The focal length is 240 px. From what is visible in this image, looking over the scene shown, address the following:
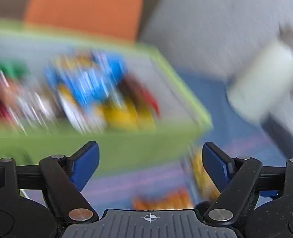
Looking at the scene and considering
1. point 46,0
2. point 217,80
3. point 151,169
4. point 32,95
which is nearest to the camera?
point 32,95

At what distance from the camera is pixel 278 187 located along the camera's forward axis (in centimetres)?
8.7

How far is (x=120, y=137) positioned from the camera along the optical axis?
0.735 ft

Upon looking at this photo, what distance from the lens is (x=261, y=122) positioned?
601mm

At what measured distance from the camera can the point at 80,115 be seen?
0.746 feet

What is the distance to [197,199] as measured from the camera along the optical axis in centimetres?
31.4

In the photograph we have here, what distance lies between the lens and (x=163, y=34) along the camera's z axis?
1.05m

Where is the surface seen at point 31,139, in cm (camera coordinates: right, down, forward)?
(-9.0, 1.8, 17.2)

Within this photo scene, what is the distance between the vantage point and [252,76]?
0.55 metres

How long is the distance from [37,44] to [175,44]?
794mm

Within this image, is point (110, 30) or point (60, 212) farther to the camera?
point (110, 30)

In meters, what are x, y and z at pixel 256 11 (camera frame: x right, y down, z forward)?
(0.361, -0.343, 0.662)

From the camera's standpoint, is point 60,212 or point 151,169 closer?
point 60,212

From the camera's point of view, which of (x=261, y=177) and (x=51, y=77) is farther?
(x=51, y=77)

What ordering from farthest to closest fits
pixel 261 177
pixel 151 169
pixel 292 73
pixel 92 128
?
1. pixel 292 73
2. pixel 151 169
3. pixel 92 128
4. pixel 261 177

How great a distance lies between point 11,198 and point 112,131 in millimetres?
146

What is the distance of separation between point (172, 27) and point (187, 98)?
775 millimetres

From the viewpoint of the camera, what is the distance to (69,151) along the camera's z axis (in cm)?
20.7

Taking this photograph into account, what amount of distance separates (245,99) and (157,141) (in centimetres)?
39.2

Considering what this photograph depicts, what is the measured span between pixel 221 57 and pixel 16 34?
69.6cm

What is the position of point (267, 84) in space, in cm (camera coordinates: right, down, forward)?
(29.7, -8.0, 52.3)

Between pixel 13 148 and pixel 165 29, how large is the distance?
991mm

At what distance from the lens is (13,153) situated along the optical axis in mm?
175
